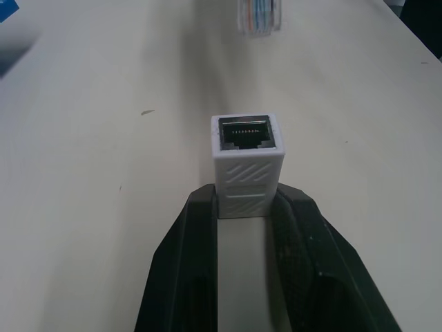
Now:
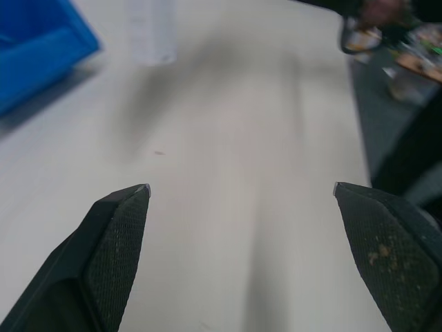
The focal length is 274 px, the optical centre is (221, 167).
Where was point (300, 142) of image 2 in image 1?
[282, 29]
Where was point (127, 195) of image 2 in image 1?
on the gripper
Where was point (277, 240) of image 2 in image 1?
[307, 148]
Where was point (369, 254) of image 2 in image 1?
on the gripper
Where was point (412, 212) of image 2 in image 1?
on the gripper
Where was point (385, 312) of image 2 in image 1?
on the gripper
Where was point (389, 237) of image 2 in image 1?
on the gripper
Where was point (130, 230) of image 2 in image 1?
on the gripper
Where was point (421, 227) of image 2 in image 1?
on the gripper
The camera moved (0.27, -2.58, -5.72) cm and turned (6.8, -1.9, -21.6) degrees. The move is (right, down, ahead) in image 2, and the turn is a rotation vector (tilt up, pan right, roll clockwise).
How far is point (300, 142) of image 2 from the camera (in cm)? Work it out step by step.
In image 1: (282, 29)
Lens distortion: small
With the camera's turn undone = (282, 29) rotated by (-6.8, 1.9, 21.6) degrees = (328, 98)
Parallax in y = 98 - 142 = -44 px
Pixels from centre = 98 - 167 = -69 px
Depth = (focal length * move down - pixels from centre * move ahead) / parallax = (274 * (-2.58) - (-69) * (-5.72)) / (-44) = (-706.92 - 394.68) / (-44) = -1101.6 / (-44) = 25.0 cm
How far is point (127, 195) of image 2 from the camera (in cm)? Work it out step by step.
In image 1: it moves with the camera, so can't triangulate
Depth ≈ 8.2 cm
